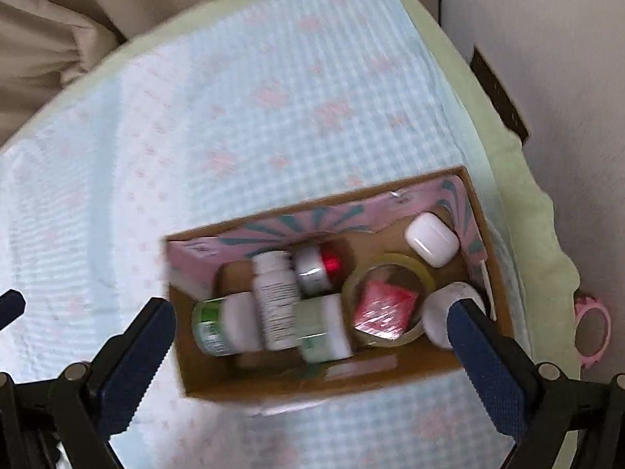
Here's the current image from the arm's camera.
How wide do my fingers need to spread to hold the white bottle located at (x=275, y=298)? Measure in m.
The white bottle located at (x=275, y=298): about 0.048 m.

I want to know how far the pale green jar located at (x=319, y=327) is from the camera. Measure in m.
About 0.291 m from the camera.

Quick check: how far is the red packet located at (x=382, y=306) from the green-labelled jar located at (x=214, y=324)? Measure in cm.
About 17.2 cm, straight-line.

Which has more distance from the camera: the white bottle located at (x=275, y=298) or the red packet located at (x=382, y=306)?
The white bottle is deeper.

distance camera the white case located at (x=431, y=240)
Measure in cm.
32.7 cm or so.

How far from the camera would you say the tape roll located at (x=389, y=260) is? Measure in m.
I'd say 0.335 m.

